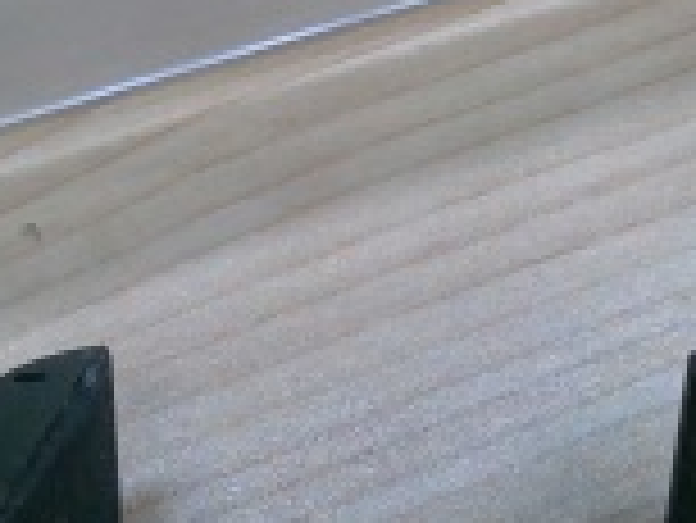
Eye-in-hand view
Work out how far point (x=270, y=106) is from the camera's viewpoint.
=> Close to 5.6 in.
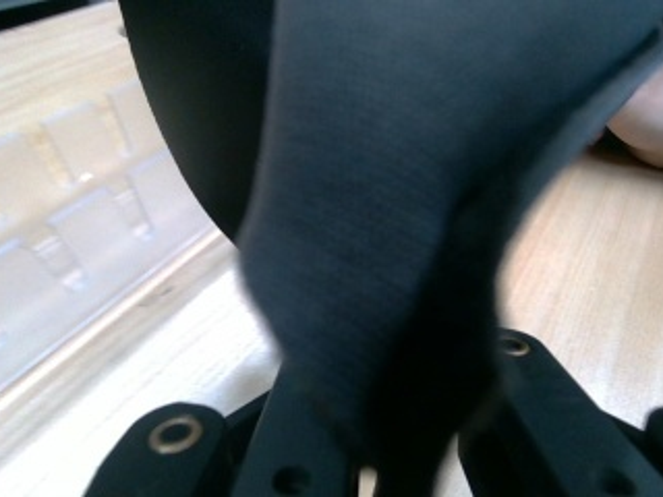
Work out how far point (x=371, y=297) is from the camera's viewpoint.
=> Close to 2.7 in.
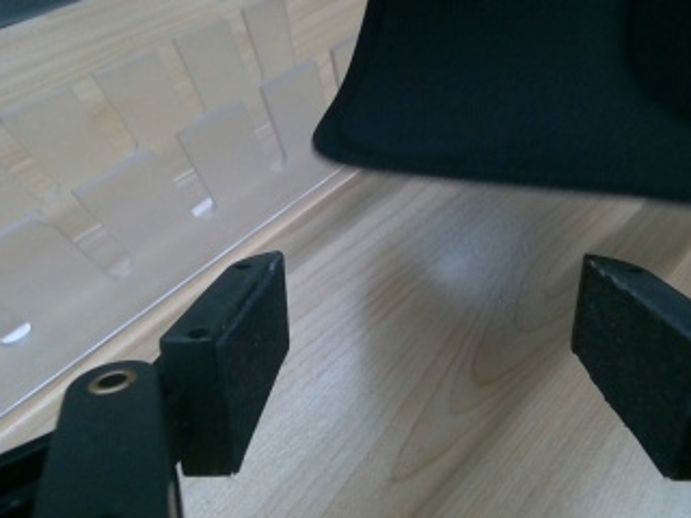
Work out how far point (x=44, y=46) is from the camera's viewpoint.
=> Close to 14.7 in.
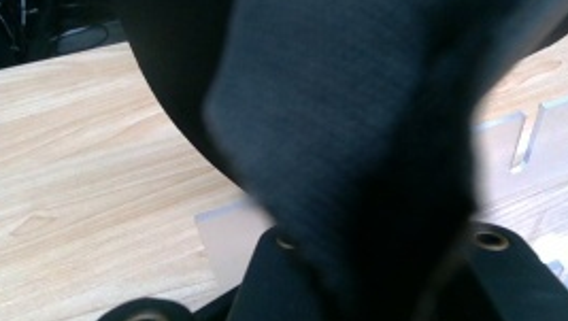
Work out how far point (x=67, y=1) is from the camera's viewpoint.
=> Close to 74.0 in.
